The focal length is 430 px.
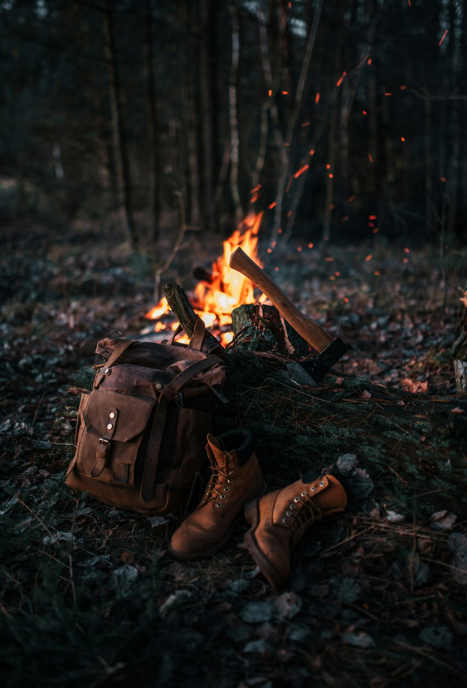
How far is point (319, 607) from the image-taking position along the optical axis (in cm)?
204

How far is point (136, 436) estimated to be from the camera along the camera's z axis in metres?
2.49

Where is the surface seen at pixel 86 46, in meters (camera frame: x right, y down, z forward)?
(-4.69, -9.50, 13.77)

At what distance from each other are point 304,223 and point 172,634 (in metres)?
14.3

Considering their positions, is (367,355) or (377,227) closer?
(367,355)

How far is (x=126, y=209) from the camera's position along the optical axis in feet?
40.4

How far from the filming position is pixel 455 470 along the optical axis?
236 centimetres

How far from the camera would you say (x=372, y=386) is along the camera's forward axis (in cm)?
290

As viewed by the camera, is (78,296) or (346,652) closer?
(346,652)

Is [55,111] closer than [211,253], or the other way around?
[211,253]

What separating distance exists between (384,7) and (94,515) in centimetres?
1192

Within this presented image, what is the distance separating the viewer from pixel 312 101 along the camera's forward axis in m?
12.1

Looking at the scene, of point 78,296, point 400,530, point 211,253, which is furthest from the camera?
point 211,253

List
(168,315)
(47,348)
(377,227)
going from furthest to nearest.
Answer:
(377,227)
(168,315)
(47,348)

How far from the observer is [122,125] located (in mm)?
11531

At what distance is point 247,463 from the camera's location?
8.21 ft

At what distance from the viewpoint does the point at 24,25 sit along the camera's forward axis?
13508 mm

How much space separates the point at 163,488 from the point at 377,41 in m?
13.5

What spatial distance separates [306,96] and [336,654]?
11.7 metres

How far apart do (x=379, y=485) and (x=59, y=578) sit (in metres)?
1.79

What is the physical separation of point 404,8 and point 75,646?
47.3 feet

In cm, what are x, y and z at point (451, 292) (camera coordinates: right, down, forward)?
(323, -76, 641)

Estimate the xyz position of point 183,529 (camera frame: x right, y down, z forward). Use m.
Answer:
(-0.28, 1.03, 2.40)
